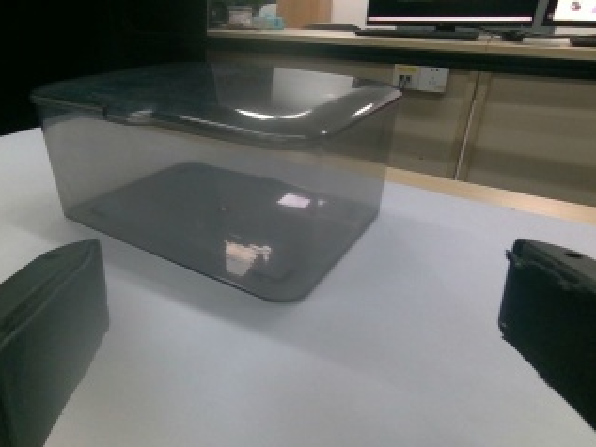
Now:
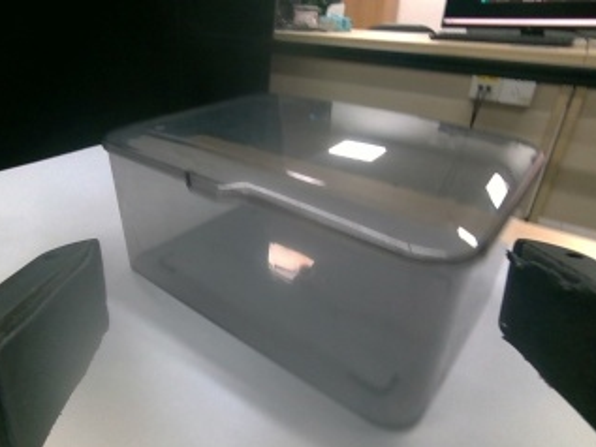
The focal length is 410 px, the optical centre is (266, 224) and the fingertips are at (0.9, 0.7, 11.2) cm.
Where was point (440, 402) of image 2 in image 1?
[328, 285]
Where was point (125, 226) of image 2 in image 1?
[57, 176]
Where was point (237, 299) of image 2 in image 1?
[160, 224]
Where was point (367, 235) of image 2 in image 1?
[244, 132]
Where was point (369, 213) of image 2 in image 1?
[251, 120]
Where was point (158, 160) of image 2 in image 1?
[78, 101]
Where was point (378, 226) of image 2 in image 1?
[256, 126]
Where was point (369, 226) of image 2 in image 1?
[249, 127]
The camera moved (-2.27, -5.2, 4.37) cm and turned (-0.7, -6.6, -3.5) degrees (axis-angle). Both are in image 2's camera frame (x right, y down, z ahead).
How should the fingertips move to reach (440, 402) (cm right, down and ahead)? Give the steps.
Same point in image 1: (328, 285)
Lens distortion: small
Corrected for the turn = (328, 285) rotated by (0.7, 6.6, 3.5) degrees = (373, 287)
Disparity in y = 287 - 402 = -115 px
Pixels from centre = 287 - 224 = 63 px
Depth = (focal length × move down - pixels from centre × move ahead) / disparity = (410 × (-5.2) - 63 × 4.37) / (-115) = (-2132 - 275.31) / (-115) = -2407.31 / (-115) = 20.9 cm
Right of the camera ≈ 9.0 cm
Down from the camera ≈ 9.2 cm
Offset = (right, down, depth) - fingertips = (9.0, 9.2, 20.9) - (0.9, 0.7, 11.2) = (8.1, 8.5, 9.7) cm
Between the fingers? no
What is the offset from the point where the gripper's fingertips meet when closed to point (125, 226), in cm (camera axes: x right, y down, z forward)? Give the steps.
Same point in image 1: (57, 176)
Lens distortion: small
Corrected for the turn = (57, 176) rotated by (0.7, 6.6, 3.5) degrees = (116, 163)
Disparity in y = 163 - 226 = -63 px
Pixels from centre = 163 - 224 = -61 px
Depth = (focal length × move down - pixels from centre × move ahead) / disparity = (410 × (-5.2) - (-61) × 4.37) / (-63) = (-2132 - (-266.57)) / (-63) = -1865.43 / (-63) = 29.6 cm
Right of the camera = (x - centre x) × depth / focal length = (125 - 266) × 29.6 / 410 = -10.2 cm
Down from the camera = (y - centre y) × depth / focal length = (226 - 224) × 29.6 / 410 = 0.1 cm
Offset = (right, down, depth) - fingertips = (-10.2, 0.1, 29.6) - (0.9, 0.7, 11.2) = (-11.1, -0.6, 18.4) cm
Between the fingers? no
